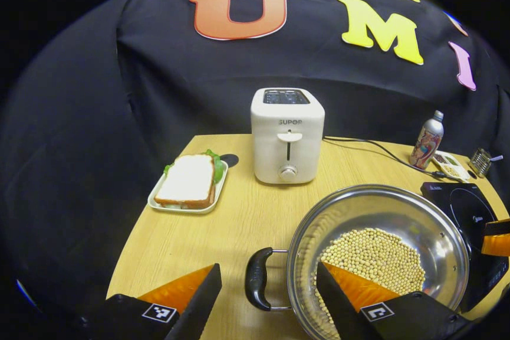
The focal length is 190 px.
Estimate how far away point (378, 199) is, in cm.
23.7
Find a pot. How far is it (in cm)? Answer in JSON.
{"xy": [382, 207], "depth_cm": 24.0}
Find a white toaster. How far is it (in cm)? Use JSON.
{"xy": [288, 114], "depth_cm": 24.4}
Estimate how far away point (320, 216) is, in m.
0.214
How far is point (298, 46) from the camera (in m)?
0.367
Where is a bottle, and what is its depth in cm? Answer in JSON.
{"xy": [418, 163], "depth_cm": 38.2}
